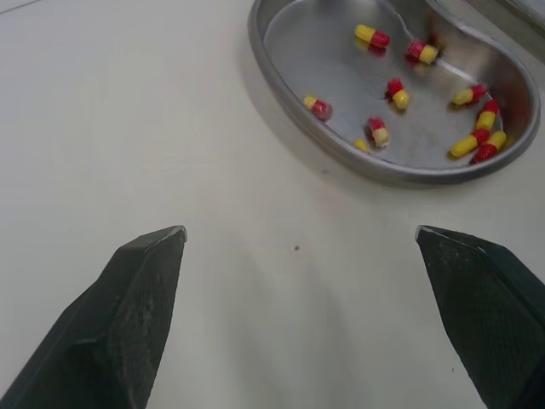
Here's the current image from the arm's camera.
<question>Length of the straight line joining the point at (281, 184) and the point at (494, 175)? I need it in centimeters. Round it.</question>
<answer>11 cm</answer>
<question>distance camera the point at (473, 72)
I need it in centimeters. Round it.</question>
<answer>19 cm</answer>
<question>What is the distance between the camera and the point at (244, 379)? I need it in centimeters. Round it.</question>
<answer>14 cm</answer>
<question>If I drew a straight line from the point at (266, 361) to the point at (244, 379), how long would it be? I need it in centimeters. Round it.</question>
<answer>1 cm</answer>
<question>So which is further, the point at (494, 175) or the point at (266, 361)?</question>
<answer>The point at (494, 175)</answer>
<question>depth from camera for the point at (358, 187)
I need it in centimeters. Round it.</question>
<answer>17 cm</answer>
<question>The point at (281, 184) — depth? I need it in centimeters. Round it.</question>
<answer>17 cm</answer>
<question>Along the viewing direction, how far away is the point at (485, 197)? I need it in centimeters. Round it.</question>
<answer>17 cm</answer>
